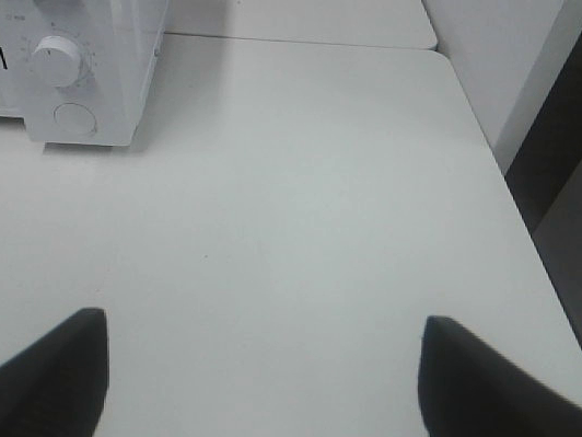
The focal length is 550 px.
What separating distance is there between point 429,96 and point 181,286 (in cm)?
36.7

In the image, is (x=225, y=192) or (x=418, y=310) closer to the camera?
(x=418, y=310)

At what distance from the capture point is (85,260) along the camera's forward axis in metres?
0.423

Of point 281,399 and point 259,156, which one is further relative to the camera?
point 259,156

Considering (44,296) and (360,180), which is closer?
(44,296)

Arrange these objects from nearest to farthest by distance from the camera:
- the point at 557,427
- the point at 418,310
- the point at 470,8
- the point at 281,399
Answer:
the point at 557,427
the point at 281,399
the point at 418,310
the point at 470,8

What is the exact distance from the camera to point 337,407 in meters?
0.362

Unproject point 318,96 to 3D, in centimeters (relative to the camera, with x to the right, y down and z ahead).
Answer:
(3.1, -13.3, 60.0)

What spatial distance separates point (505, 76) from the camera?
21.44 inches

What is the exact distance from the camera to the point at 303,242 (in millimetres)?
456

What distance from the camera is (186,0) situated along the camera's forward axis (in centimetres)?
71.9

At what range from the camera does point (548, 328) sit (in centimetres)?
42.1

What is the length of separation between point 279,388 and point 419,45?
0.495 m

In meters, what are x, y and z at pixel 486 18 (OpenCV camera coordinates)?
(0.205, -0.211, 0.586)

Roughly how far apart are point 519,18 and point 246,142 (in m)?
0.280

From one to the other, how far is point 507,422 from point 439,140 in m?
0.502

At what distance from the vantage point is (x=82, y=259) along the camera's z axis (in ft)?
1.386

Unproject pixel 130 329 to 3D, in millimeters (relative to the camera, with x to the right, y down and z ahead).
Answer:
(-113, 78, 386)

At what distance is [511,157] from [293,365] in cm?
34.4

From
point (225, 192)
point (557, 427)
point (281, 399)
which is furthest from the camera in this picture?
point (225, 192)

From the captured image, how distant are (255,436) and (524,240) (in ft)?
0.941

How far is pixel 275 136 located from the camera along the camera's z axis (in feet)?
1.798

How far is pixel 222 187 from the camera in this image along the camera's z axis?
1.609 ft
